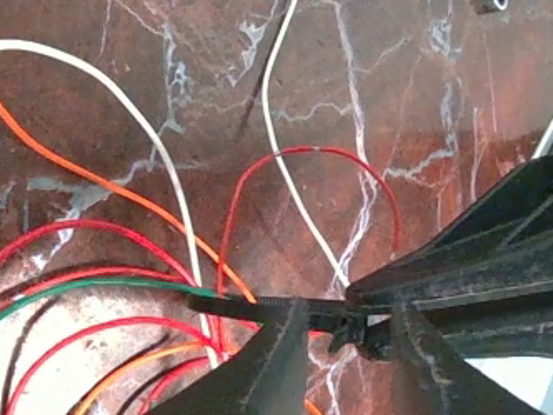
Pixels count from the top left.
Question: For this image, is the camera closer to the point at (452,109) or not, when compared with the point at (150,310)?
Answer: no

Question: Next: the point at (207,357) or the point at (287,344), which is closer to the camera?
Answer: It looks like the point at (287,344) is nearer.

Question: For this image, is the camera closer to the point at (432,260) or not, when compared with the point at (278,89)?
Answer: yes

Question: Is the point at (195,4) at less than 10cm from the camera?
Answer: no

Question: Tell me the distance between the point at (207,357) and the point at (452,109).
Answer: 19.0cm or so.

